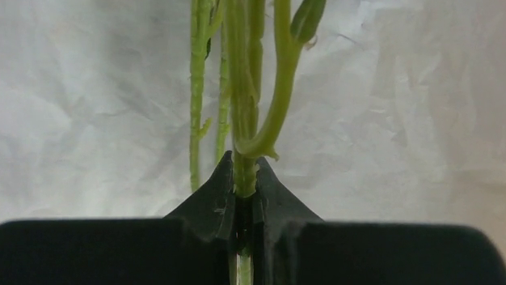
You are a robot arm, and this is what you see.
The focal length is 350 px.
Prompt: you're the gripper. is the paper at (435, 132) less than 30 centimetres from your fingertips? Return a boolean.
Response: True

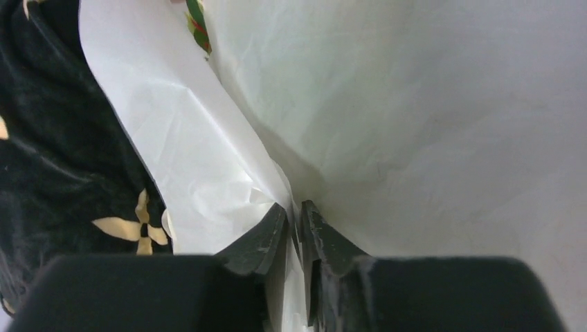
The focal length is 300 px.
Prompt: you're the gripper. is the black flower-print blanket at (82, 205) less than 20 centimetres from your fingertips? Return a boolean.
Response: False

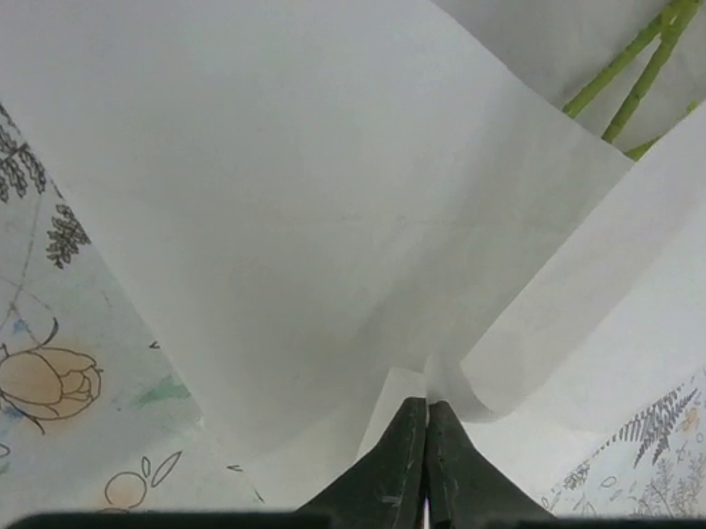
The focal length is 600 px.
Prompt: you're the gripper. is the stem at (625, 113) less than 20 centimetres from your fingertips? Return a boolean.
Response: True

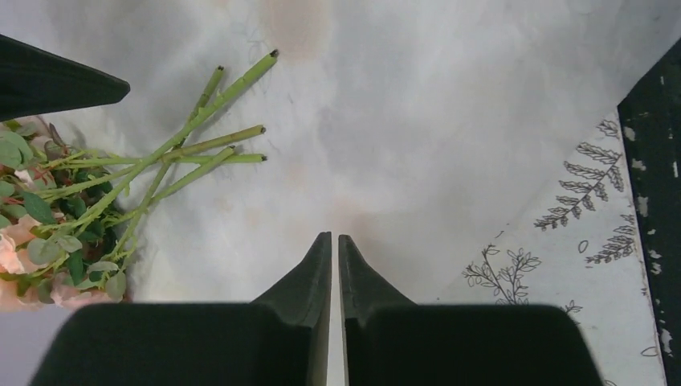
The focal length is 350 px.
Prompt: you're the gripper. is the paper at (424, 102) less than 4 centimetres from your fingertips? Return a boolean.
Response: False

